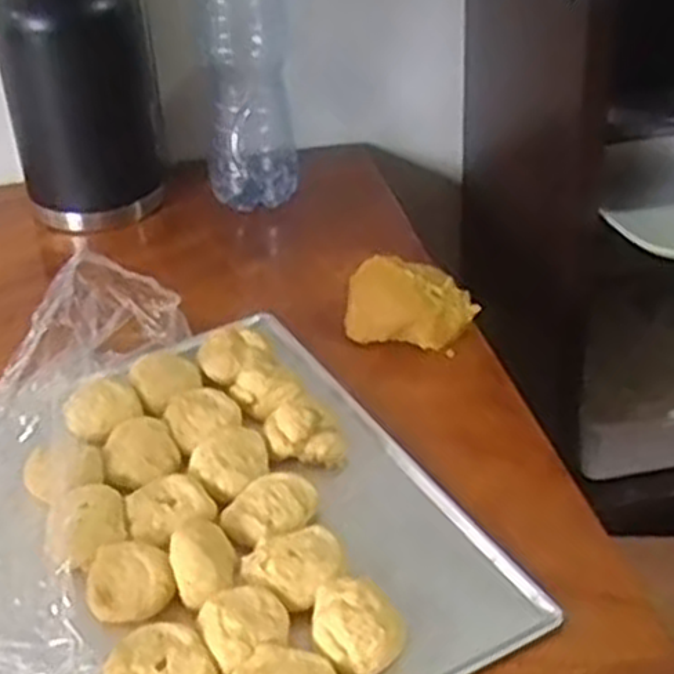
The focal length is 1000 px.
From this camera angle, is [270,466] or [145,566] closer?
[145,566]

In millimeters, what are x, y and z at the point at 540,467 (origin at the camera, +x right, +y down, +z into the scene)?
(119, 76, 592)

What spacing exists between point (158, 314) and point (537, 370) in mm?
387

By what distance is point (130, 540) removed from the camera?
53.7 cm

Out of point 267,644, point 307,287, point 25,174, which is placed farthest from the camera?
point 25,174

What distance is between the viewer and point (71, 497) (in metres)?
0.553

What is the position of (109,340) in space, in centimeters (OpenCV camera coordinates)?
(-15.9, 0.2, 70.1)

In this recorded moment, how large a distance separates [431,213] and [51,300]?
0.516 metres

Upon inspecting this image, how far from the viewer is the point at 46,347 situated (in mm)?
599

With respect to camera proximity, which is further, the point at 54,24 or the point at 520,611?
the point at 54,24

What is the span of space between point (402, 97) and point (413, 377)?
18.37 inches

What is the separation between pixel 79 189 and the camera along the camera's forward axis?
86.3cm

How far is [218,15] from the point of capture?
808mm

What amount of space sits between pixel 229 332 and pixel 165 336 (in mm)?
64

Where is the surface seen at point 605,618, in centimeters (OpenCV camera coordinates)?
(13.3, 13.9, 50.2)

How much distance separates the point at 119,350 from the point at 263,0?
329mm

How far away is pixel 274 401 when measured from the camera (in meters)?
0.630

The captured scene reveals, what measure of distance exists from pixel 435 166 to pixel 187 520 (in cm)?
61.4

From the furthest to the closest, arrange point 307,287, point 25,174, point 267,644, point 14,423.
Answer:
point 25,174, point 307,287, point 14,423, point 267,644

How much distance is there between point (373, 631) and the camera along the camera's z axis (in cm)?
47.6

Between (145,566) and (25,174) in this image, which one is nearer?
(145,566)

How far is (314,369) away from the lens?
0.685m

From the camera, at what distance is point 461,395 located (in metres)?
0.657
